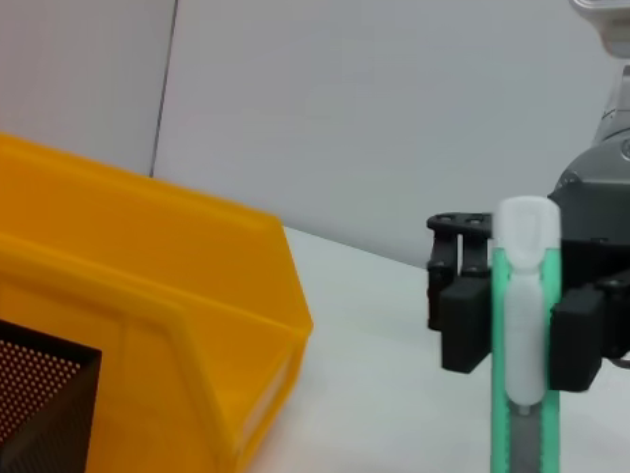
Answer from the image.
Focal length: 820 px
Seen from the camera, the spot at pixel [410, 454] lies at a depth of 0.496 meters.
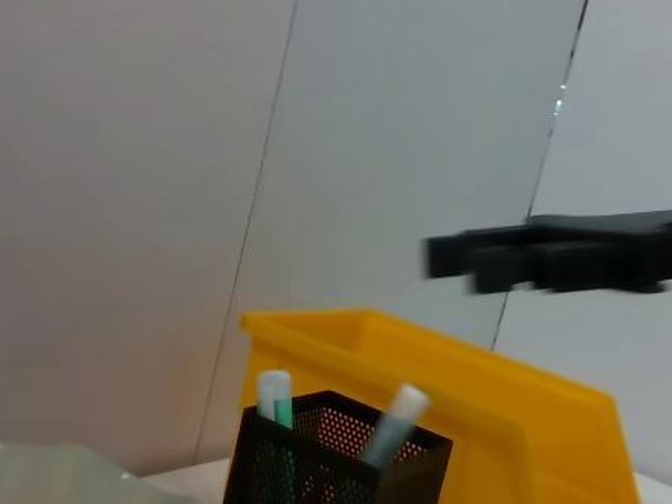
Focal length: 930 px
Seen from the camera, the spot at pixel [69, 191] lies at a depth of 0.488 meters.
